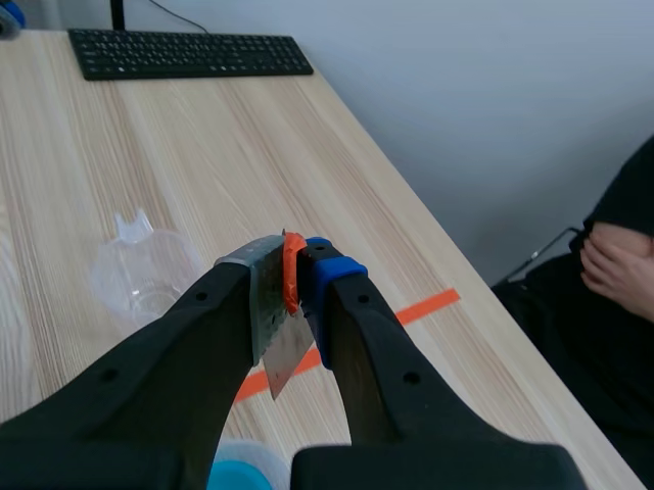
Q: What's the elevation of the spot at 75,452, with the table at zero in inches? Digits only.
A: 14.6
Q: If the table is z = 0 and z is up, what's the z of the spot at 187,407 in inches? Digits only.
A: 13.5
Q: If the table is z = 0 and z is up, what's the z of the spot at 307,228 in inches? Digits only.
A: 0.0
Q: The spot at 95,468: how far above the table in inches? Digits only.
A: 14.7
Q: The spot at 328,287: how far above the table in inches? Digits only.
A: 13.6
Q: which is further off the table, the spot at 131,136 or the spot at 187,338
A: spot at 187,338
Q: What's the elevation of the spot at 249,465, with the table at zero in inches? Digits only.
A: 1.4
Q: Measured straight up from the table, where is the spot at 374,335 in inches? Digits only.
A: 14.2
